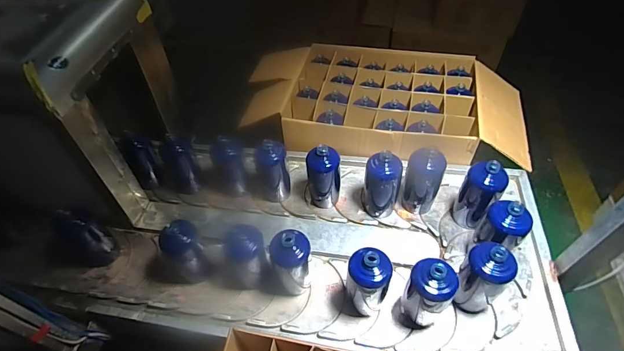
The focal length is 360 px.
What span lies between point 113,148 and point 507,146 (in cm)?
100.3

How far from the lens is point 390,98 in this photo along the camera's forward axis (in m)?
1.086

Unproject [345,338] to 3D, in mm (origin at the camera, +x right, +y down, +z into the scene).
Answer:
(68, 331, 740)

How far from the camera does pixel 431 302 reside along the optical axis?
0.679m

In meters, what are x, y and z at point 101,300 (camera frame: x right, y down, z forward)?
(-0.485, 0.288, 0.807)

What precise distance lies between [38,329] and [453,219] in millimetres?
922

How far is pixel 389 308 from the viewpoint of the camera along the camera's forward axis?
0.776 meters

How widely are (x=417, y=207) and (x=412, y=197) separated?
3.2cm

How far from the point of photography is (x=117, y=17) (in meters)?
0.817

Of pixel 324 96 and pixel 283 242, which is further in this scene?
pixel 324 96

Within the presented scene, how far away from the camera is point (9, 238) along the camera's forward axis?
0.965 meters

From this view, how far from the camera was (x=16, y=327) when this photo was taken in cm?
60.3

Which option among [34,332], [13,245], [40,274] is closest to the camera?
[34,332]

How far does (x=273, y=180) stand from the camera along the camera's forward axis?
936 mm

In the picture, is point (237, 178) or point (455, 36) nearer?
point (237, 178)

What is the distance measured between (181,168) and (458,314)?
75.0 cm

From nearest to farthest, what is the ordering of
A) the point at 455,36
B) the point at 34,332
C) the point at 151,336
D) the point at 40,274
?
the point at 34,332
the point at 40,274
the point at 151,336
the point at 455,36

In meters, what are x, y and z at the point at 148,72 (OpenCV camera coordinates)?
(-0.441, -0.277, 0.948)

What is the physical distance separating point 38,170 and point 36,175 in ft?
0.049

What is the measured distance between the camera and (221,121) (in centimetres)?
206.7

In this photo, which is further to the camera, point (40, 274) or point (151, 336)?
point (151, 336)

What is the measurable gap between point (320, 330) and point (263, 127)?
0.596 meters

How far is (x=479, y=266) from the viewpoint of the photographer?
685 mm
